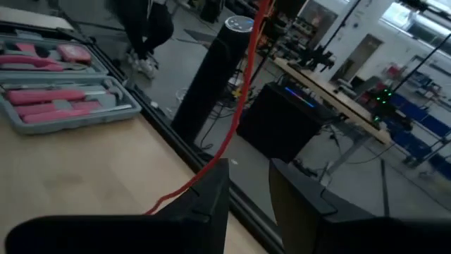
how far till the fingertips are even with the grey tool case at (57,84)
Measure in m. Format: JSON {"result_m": 0.314}
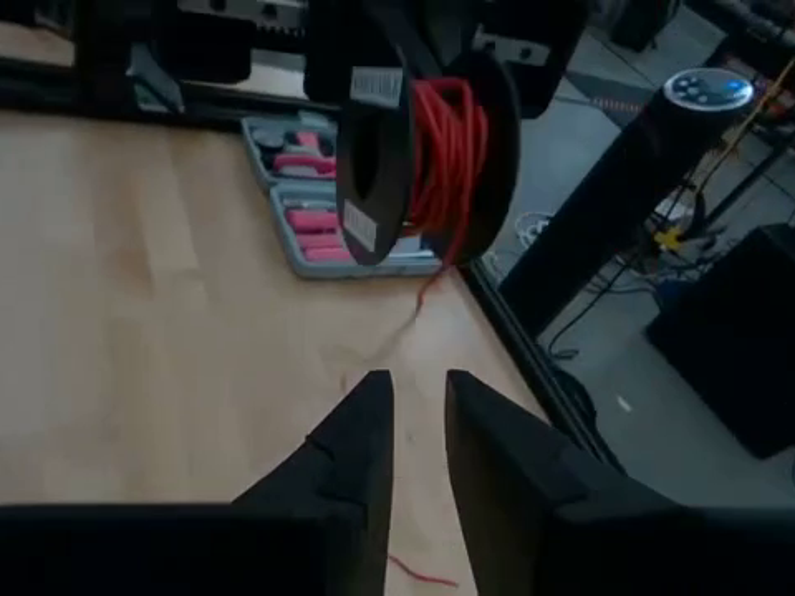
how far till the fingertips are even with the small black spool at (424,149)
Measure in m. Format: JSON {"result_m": 0.058}
